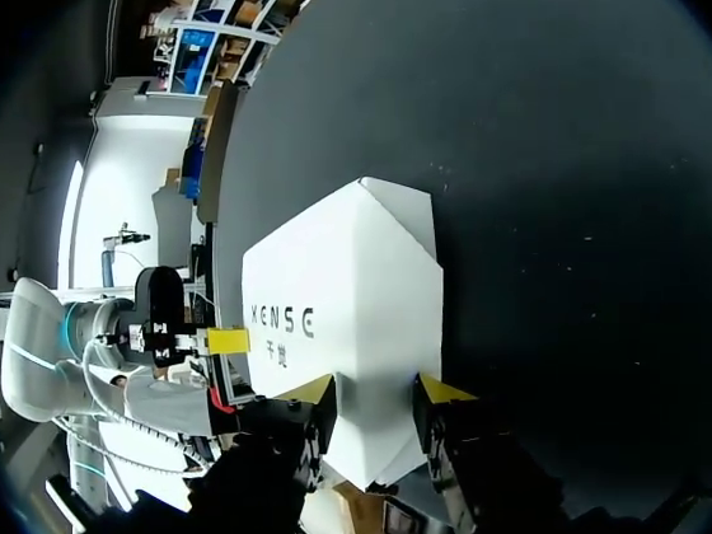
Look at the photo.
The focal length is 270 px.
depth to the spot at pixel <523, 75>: 78 millimetres
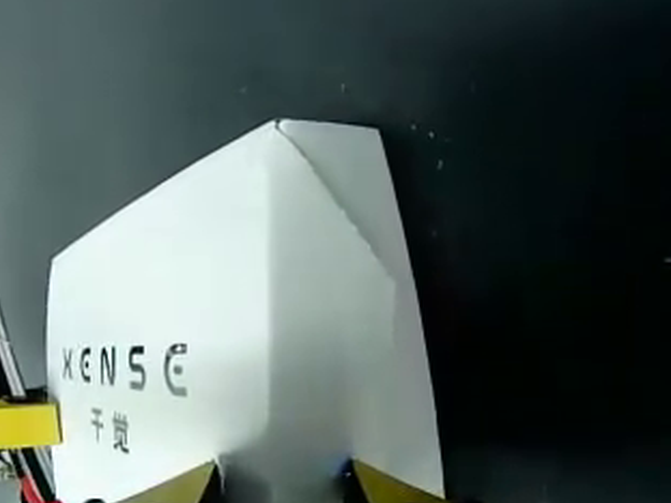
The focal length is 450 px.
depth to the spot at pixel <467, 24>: 111 millimetres
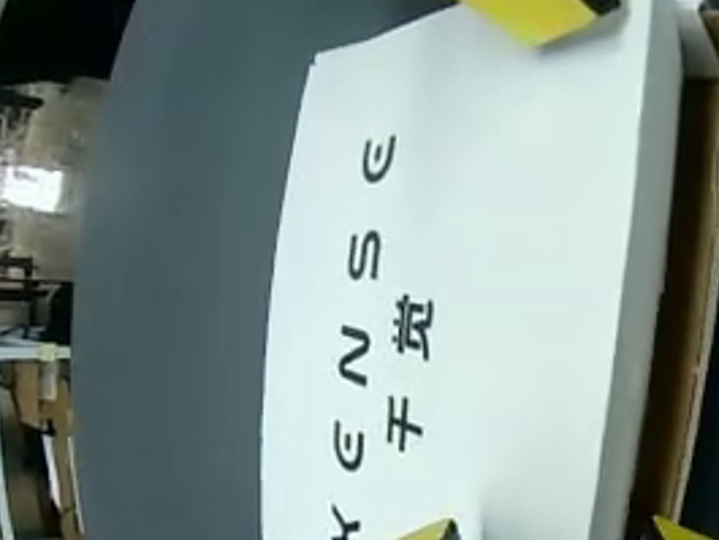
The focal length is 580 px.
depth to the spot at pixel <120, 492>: 476 millimetres
